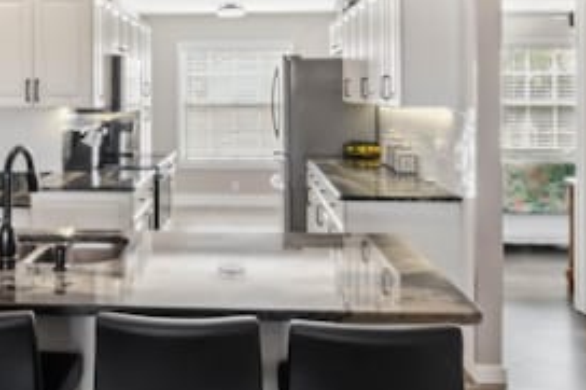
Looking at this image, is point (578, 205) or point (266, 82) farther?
point (266, 82)

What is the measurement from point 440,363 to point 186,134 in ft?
24.2

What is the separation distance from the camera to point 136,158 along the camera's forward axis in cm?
620

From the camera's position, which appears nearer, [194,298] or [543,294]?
[194,298]

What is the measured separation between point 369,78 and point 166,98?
15.0 ft

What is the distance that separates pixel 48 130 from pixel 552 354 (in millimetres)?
3619

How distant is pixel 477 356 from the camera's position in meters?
3.84

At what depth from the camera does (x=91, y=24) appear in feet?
15.0

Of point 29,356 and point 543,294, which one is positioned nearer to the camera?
point 29,356

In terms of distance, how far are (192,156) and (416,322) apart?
23.6 ft

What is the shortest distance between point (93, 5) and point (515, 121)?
4190 millimetres

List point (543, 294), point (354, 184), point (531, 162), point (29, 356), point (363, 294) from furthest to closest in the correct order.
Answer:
point (531, 162) → point (543, 294) → point (354, 184) → point (363, 294) → point (29, 356)

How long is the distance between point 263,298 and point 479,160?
201cm

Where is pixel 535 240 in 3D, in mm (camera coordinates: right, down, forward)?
(2190, 380, 6954)

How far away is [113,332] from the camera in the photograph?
1.77 meters

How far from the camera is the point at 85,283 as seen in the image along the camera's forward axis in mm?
2092

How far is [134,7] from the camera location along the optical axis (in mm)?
7752

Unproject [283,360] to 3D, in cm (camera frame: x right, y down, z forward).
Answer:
(-4, 46, 210)

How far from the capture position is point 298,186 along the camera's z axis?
5995mm

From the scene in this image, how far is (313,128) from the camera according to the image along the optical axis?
600cm

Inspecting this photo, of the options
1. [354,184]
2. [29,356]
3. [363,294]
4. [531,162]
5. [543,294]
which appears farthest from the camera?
[531,162]

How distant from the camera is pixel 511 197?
6.99 meters

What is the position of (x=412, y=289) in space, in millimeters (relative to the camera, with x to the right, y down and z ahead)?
(335, 265, 2161)
